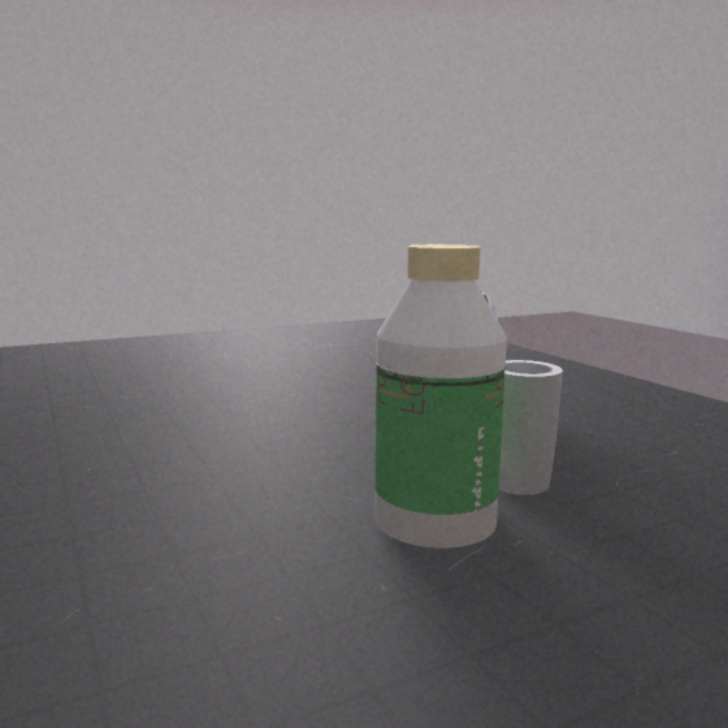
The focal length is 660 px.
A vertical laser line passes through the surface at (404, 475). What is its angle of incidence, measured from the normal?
90 degrees
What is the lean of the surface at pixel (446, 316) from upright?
31 degrees
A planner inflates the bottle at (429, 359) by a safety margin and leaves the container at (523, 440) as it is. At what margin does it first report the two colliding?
18 mm
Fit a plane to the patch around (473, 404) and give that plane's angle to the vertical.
0 degrees
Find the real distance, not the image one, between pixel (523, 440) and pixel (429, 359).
89 mm
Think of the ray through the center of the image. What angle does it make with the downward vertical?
77 degrees
